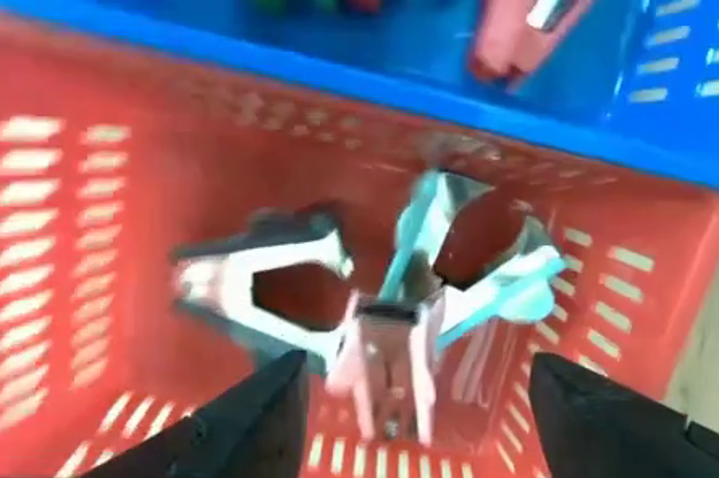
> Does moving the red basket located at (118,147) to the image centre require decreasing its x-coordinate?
No
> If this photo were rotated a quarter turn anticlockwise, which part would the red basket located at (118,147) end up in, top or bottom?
Bottom
